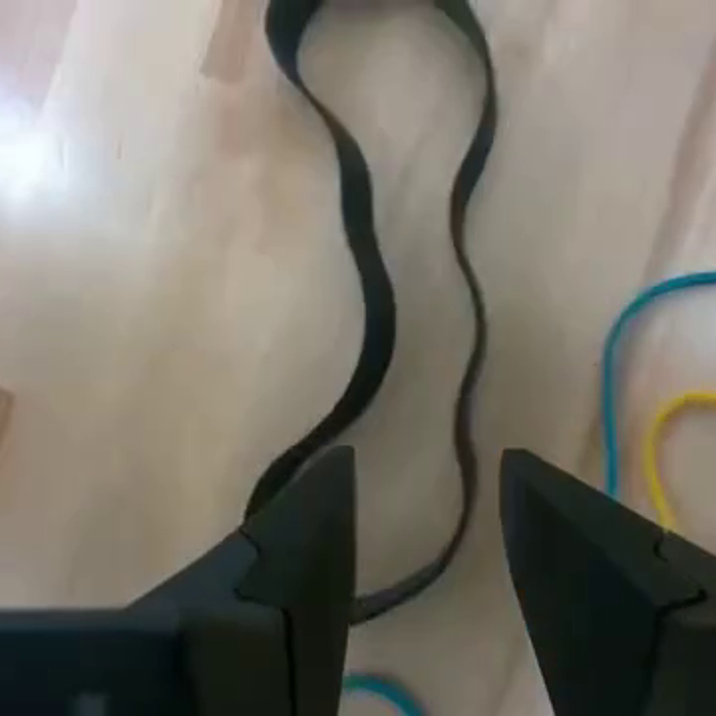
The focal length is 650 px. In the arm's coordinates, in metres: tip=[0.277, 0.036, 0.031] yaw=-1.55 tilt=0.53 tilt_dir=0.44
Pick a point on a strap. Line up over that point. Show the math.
Strap: pixel (372, 364)
Spot straight below the gripper: (451, 470)
Offset right in the picture: about -0.018 m
Offset up in the picture: about 0.023 m
Picture right, in the arm's axes = (cos(yaw), sin(yaw)) = (cos(-1.55), sin(-1.55)) = (0.021, -1.000)
Picture up, in the arm's axes = (-sin(yaw), cos(yaw)) = (1.000, 0.021)
Move = offset right * picture right + offset up * picture up = -0.018 * (0.021, -1.000) + 0.023 * (1.000, 0.021) = (0.023, 0.018) m
New position = tip + move = (0.277, 0.036) + (0.023, 0.018) = (0.300, 0.054) m
Length of the move = sqrt(0.023^2 + 0.018^2) = 0.029 m
Lined up to begin with (within 0.02 m)? 0.029 >= 0.02, so no
